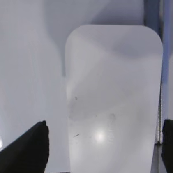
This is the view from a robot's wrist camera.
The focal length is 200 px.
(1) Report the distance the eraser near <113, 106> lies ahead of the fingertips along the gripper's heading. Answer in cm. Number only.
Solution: 2.7
